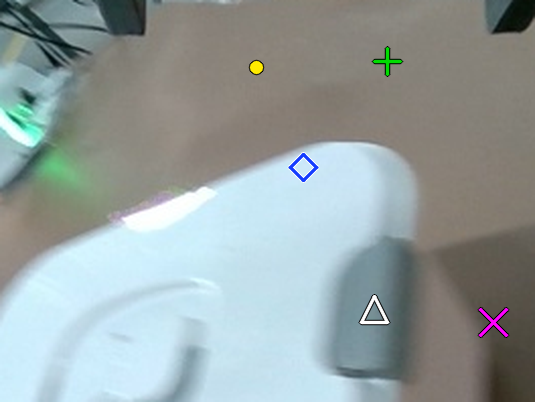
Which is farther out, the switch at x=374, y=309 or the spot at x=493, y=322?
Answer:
The spot at x=493, y=322 lies farther out.
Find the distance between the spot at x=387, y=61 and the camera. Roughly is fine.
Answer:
It's about 72 cm away.
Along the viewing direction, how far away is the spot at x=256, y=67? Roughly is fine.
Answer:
I'd estimate 89 cm.
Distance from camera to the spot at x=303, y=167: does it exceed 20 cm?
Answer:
yes
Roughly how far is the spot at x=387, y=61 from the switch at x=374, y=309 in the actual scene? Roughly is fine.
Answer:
About 44 cm apart.
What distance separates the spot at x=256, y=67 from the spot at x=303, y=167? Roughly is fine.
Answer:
It's about 48 cm.
